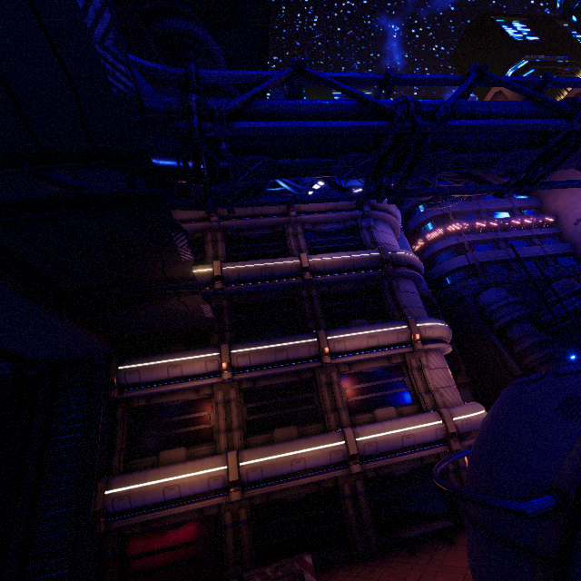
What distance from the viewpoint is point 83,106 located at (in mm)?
4582

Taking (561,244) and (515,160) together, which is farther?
(561,244)

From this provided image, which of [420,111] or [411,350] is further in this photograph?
[411,350]

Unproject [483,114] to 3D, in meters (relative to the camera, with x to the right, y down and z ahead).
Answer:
(4.89, -4.45, 7.37)

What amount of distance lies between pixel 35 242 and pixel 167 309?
5.03 m

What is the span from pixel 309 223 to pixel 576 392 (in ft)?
54.3

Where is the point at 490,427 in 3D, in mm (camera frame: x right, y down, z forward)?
(3486, 2379, 5059)

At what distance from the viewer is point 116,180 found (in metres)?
21.6

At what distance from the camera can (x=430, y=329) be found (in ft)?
51.5

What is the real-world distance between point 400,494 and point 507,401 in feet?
35.5

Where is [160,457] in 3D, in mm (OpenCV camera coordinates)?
(-5577, 7132, 12438)

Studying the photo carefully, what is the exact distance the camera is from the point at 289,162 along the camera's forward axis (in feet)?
23.5

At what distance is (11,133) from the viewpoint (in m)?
4.77

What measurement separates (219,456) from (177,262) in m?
8.45

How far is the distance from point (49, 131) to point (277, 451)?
1249 centimetres

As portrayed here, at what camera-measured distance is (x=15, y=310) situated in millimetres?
8258

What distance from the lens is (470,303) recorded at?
25297 millimetres

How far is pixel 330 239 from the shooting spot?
19.1 meters

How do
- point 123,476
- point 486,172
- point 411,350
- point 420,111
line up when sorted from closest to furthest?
point 420,111, point 123,476, point 411,350, point 486,172

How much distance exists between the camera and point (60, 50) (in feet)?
12.9

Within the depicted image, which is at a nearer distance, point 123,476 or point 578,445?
point 578,445

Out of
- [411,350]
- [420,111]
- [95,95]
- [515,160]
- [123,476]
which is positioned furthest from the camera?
[411,350]

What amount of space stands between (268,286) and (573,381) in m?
13.2
